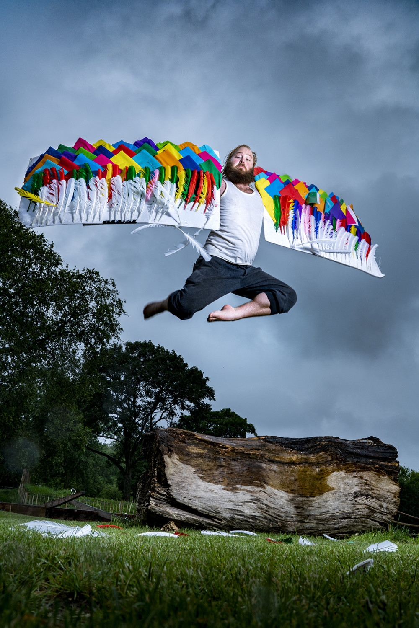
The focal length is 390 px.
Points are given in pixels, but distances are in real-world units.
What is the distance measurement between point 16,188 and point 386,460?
5664mm

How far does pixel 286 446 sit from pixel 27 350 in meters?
9.20

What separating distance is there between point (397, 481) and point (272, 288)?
3.50 m

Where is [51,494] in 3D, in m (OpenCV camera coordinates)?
(-5.66, 6.48, 14.05)

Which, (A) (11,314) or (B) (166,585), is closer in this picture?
(B) (166,585)

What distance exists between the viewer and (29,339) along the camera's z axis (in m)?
11.5

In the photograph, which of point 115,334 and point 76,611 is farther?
point 115,334

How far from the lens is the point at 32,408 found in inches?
452

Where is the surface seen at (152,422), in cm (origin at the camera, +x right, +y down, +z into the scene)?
(-254, 484, 1742)

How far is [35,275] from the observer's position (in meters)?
12.3

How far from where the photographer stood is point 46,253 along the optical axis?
1234 cm

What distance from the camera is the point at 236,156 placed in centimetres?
465

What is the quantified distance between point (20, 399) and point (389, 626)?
38.6 ft

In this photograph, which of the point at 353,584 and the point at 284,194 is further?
the point at 284,194

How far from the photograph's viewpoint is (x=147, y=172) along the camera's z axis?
4.02 meters

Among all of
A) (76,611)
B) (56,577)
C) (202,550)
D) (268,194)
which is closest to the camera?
(76,611)

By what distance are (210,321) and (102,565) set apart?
2654mm

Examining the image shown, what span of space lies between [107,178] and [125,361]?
1345 centimetres

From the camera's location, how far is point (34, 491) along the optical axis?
1555 cm

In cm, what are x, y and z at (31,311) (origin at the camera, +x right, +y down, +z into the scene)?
(-553, -7, 1219)

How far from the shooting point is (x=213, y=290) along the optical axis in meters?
3.80

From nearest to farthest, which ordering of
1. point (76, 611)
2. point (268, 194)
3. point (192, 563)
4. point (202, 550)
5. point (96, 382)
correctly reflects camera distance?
point (76, 611), point (192, 563), point (202, 550), point (268, 194), point (96, 382)

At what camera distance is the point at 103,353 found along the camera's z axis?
1380cm
